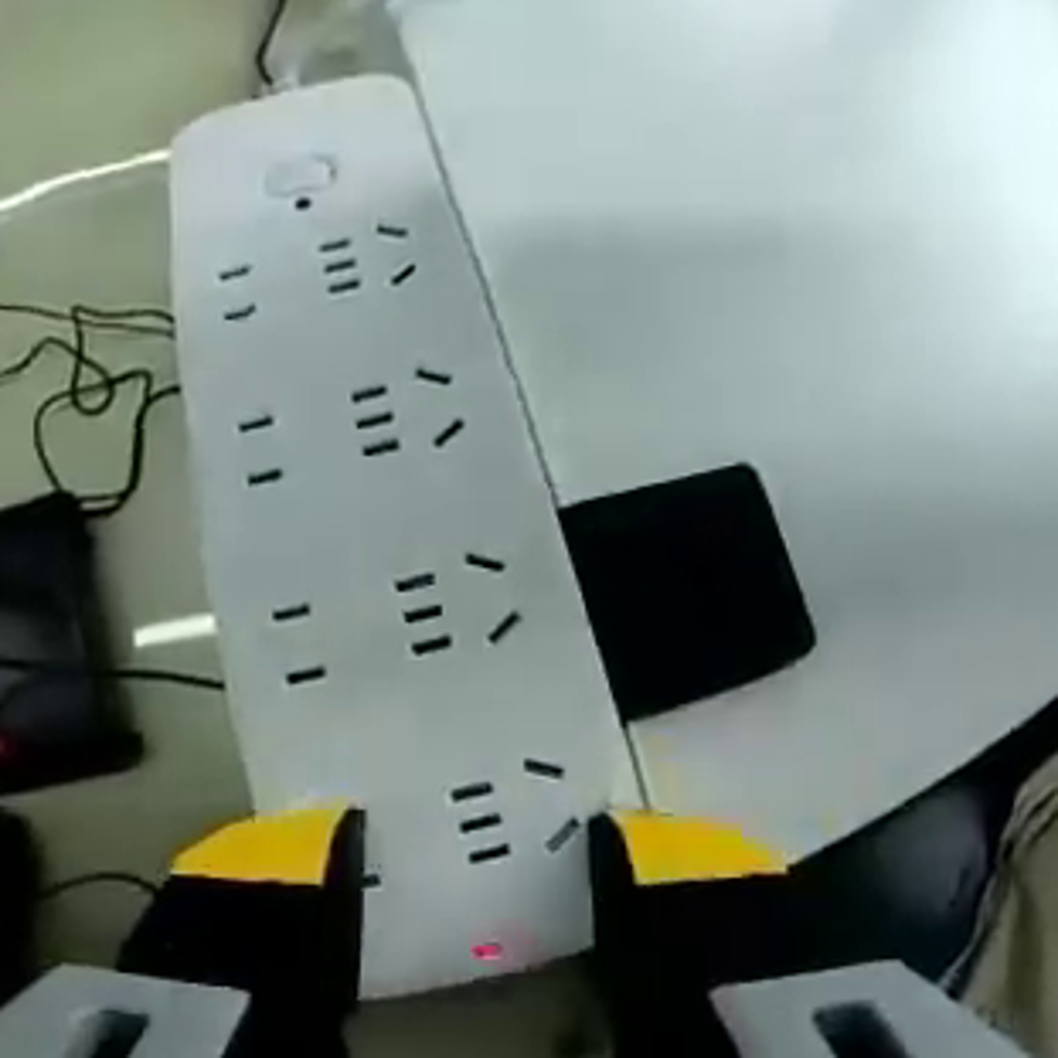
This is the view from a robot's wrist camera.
**What distance separates the white power strip seen at (365, 535) from the white table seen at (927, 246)? [centimeters] Answer in a sentence.**
A string stretched from the white power strip to the white table would measure 22.6 cm.

**depth of the white power strip
[centimeters] Answer in a sentence.**
In camera coordinates, the white power strip has a depth of 14.3 cm.

**I need the width of the white power strip. [centimeters] Answer in a sentence.**
The width of the white power strip is 7.4 cm.

